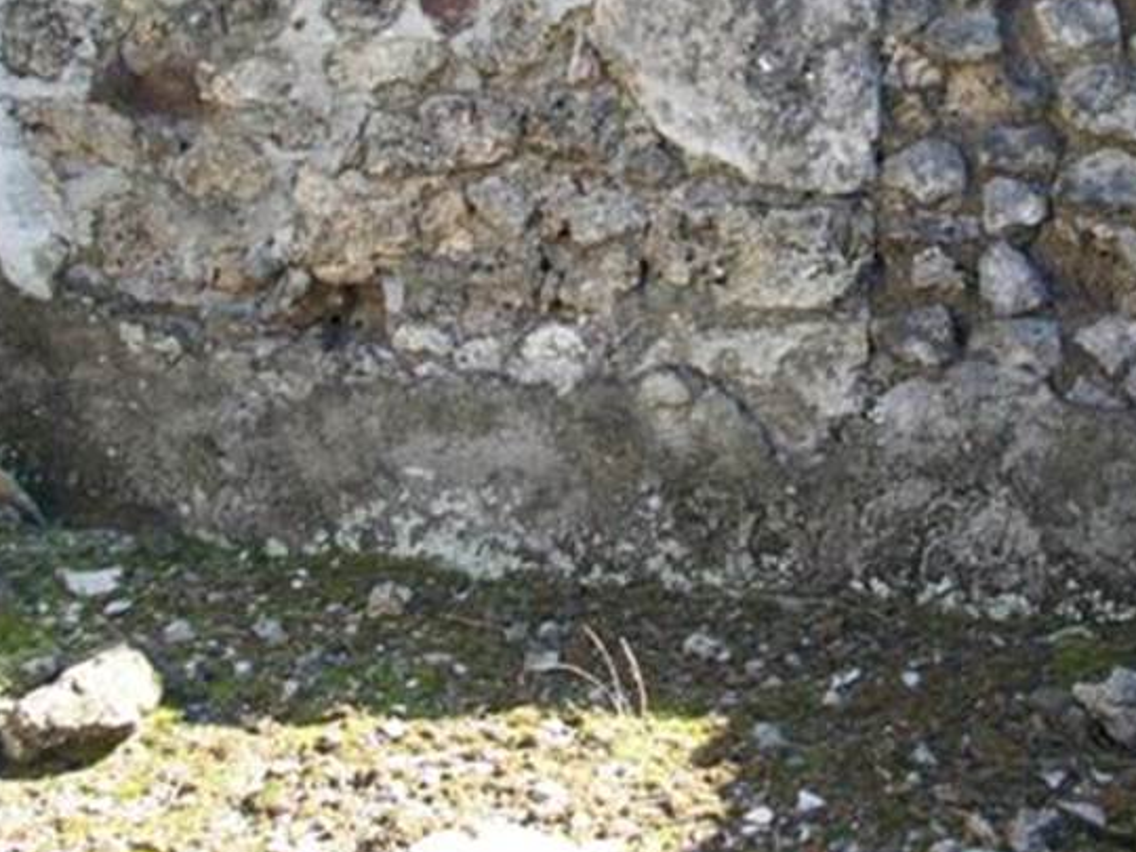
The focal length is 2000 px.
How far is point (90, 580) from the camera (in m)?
3.768
